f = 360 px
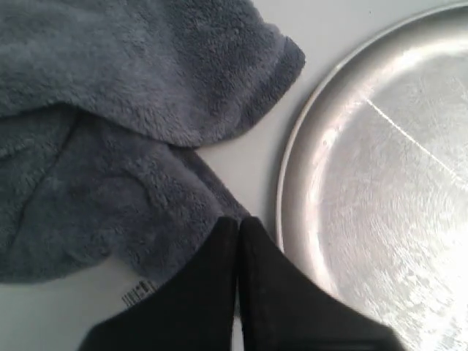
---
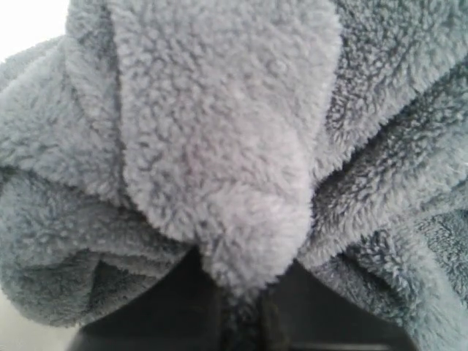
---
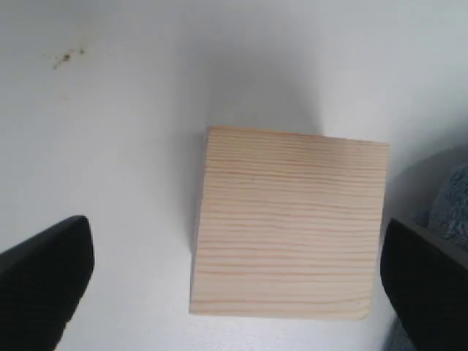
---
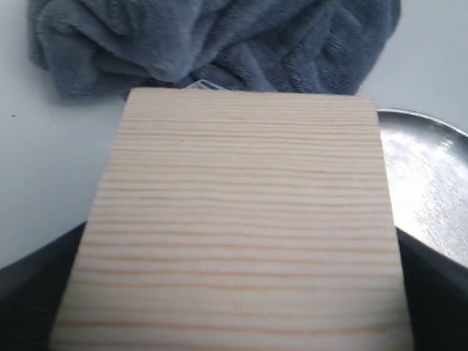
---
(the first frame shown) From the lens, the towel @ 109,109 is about 17.6 cm away.
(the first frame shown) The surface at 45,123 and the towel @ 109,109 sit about 3.9 cm from each other.
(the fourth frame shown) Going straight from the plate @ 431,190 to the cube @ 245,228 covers 29.7 cm.
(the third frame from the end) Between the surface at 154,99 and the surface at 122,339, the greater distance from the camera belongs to the surface at 154,99.
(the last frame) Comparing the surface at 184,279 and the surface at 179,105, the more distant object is the surface at 179,105.
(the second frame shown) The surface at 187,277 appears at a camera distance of 7.8 cm.
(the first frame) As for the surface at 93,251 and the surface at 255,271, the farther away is the surface at 93,251.
